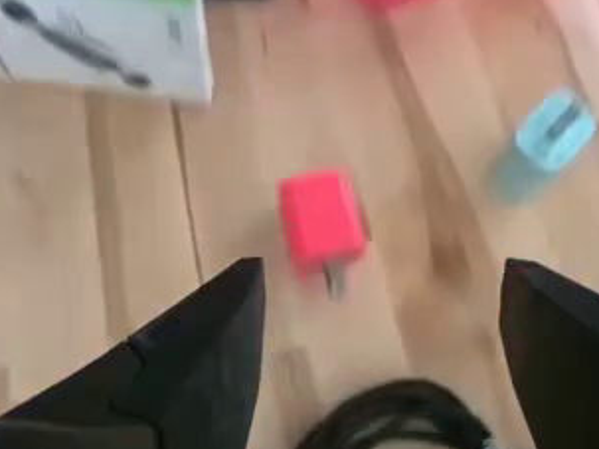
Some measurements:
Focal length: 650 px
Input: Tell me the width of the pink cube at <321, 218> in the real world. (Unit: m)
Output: 0.037
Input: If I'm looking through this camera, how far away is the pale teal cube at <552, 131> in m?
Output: 0.307
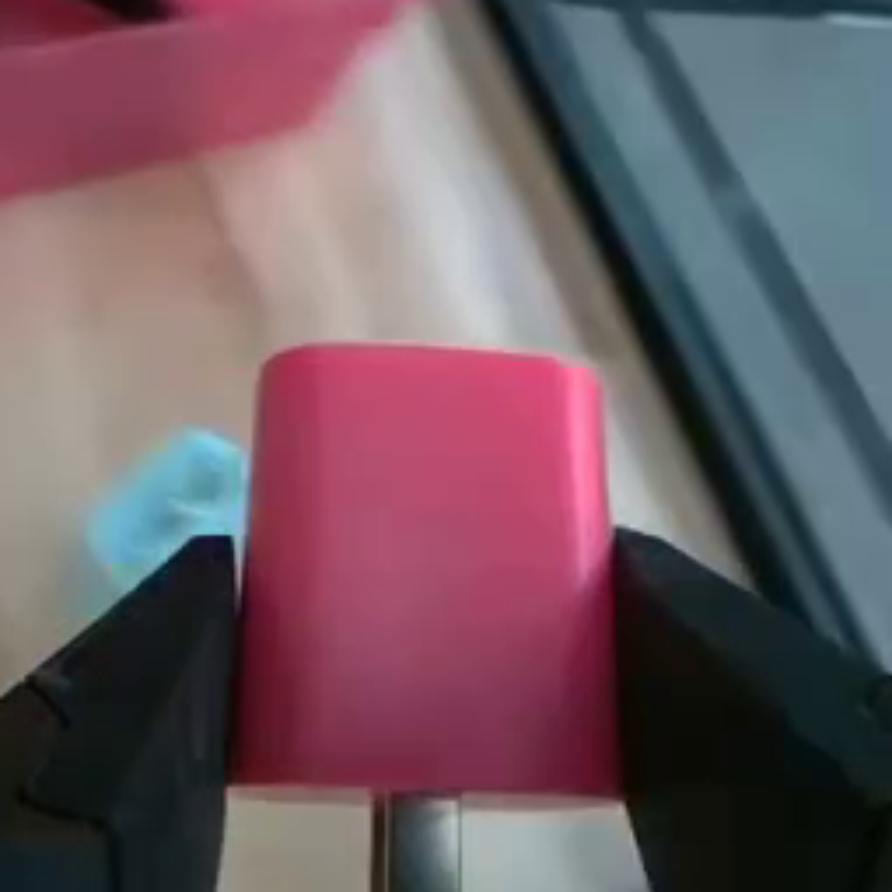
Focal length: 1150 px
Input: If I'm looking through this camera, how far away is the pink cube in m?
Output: 0.093
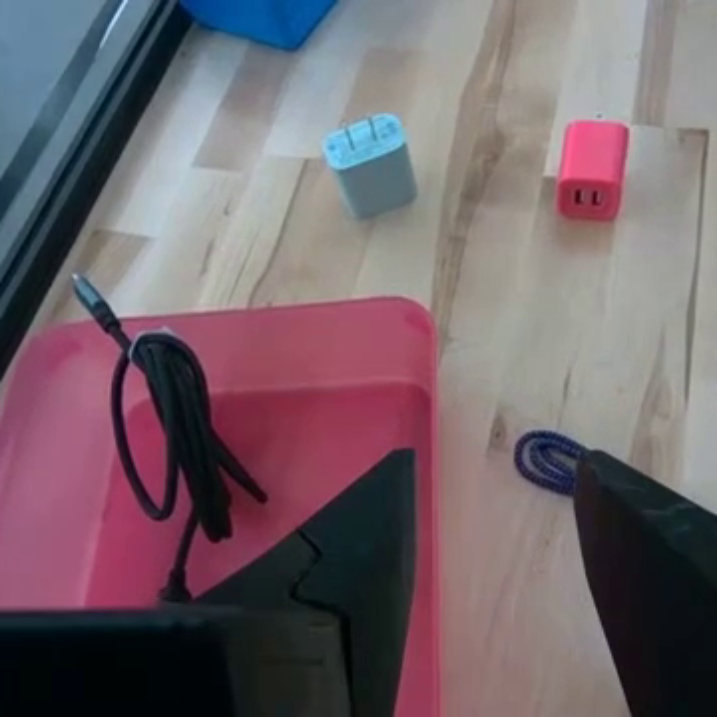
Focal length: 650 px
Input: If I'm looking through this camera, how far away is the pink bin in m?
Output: 0.315
